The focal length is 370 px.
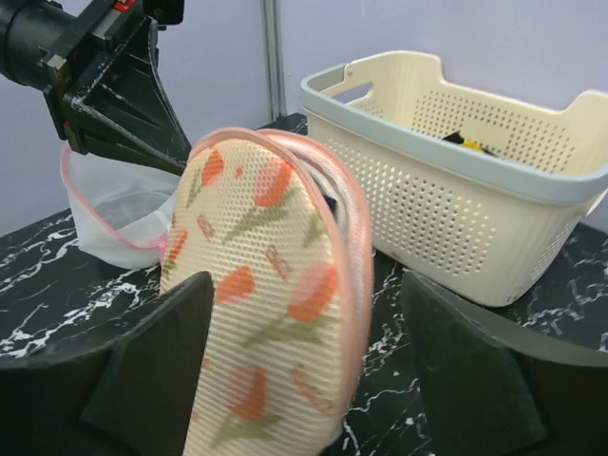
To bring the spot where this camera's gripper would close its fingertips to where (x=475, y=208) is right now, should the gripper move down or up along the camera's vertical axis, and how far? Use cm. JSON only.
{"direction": "up", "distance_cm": 4.3}

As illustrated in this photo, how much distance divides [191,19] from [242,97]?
0.197m

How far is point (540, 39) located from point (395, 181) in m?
0.305

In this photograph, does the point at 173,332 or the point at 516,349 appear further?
the point at 173,332

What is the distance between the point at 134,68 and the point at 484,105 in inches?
19.98

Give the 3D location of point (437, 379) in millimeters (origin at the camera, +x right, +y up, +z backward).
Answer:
(38, -44, -110)

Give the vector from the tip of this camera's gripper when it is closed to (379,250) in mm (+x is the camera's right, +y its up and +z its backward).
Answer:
(101, -6, -367)

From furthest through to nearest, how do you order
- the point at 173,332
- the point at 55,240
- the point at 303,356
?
the point at 55,240, the point at 303,356, the point at 173,332

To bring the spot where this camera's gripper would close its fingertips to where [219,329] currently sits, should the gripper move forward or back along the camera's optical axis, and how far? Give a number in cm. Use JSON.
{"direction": "forward", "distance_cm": 4.3}

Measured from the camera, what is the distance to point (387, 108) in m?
0.652

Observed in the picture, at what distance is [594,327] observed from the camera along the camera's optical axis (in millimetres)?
427

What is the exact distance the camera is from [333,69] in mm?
541

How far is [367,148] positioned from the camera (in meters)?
0.438

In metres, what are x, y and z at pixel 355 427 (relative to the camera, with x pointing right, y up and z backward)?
(0.045, -0.183, -0.346)

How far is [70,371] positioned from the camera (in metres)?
0.062

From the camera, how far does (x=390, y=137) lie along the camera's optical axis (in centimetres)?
39.7

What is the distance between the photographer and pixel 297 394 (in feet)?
0.522

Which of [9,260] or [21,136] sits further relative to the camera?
[21,136]

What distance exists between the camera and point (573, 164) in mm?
509

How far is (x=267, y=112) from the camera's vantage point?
91.8 cm

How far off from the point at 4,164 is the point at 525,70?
802 millimetres

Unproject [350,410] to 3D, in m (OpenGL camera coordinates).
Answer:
(0.041, -0.173, -0.358)

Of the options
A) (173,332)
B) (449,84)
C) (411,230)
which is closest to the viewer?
(173,332)

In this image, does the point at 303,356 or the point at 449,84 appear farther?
the point at 449,84

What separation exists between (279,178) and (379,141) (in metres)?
0.270

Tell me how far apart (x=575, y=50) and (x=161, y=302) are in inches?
23.62

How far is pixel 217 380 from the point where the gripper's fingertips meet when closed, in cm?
8.1
